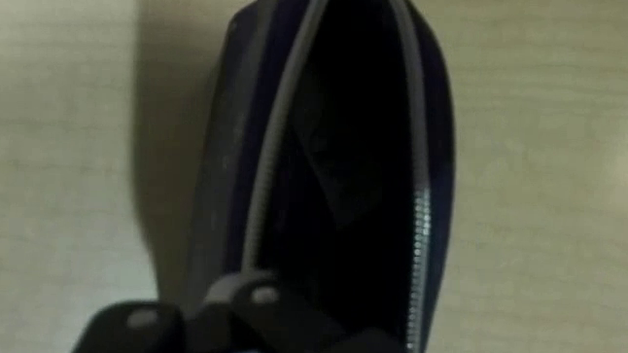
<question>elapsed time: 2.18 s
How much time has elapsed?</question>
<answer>2.18 s</answer>
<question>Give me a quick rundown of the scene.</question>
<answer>A dark zippered pouch sits open on a light wood-grain surface, with its inside mostly in shadow. Dark gripper fingers come in from the bottom edge, close to the pouch. The image is dim and a bit blurry.</answer>
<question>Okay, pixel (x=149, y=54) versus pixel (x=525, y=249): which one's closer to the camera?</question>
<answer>pixel (x=149, y=54)</answer>
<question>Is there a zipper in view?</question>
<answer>Yes, there is.</answer>
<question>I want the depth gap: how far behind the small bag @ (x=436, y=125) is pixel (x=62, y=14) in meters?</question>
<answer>0.049</answer>
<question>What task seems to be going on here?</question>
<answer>Opening or reaching into a zippered pouch.</answer>
